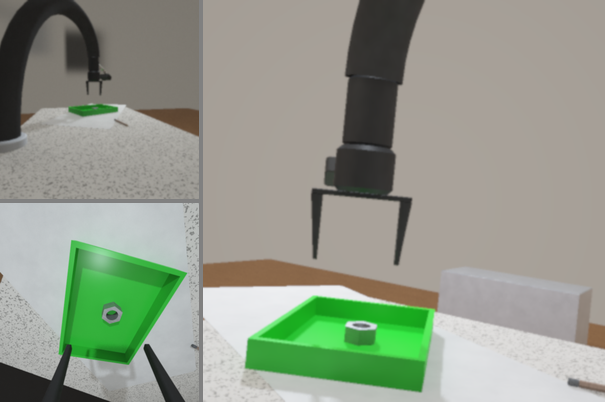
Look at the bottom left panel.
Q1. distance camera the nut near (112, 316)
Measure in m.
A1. 0.200 m.

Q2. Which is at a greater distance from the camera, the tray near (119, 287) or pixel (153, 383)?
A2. Pixel (153, 383).

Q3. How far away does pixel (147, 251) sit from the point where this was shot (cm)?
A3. 15.7 cm.

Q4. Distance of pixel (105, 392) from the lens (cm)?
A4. 36.6 cm.

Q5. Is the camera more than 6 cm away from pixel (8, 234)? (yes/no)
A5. Yes.

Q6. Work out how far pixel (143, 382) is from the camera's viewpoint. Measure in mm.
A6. 336 mm.

